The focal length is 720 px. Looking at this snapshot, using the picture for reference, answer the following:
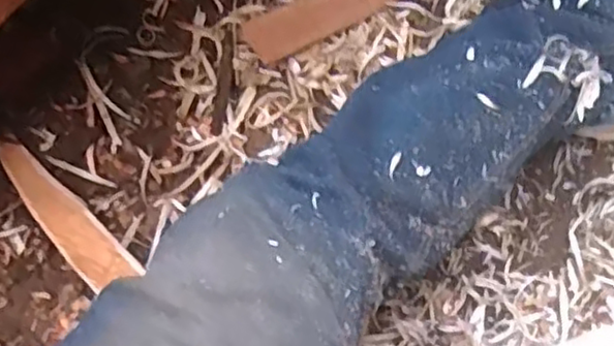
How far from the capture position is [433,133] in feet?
1.595

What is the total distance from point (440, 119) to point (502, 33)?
10.1 cm

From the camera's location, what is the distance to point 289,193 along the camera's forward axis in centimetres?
43.3

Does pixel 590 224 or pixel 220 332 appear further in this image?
pixel 590 224

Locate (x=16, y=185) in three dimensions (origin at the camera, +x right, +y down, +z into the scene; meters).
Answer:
(-0.239, 0.010, 0.614)

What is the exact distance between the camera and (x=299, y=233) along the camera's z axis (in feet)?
1.326

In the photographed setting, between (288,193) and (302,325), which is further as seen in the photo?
(288,193)

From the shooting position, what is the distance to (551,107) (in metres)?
0.531

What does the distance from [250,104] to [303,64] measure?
0.067 metres

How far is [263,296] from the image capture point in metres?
0.380

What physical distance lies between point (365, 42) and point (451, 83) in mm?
171

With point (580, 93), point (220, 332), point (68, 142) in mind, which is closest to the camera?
point (220, 332)

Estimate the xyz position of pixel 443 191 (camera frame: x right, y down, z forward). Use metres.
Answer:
(0.091, 0.012, 0.472)

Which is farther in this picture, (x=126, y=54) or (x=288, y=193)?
(x=126, y=54)

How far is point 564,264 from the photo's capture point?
0.639m

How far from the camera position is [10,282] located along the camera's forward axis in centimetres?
60.6

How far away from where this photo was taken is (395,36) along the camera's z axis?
67.2cm

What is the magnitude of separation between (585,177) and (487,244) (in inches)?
4.68

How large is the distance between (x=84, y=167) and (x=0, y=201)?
2.76 inches

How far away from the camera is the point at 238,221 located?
39.6 cm

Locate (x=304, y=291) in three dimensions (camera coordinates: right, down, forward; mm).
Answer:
(-1, 64, 392)

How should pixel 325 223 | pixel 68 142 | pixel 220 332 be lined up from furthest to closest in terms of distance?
pixel 68 142 > pixel 325 223 > pixel 220 332

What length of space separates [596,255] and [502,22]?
24.6 centimetres
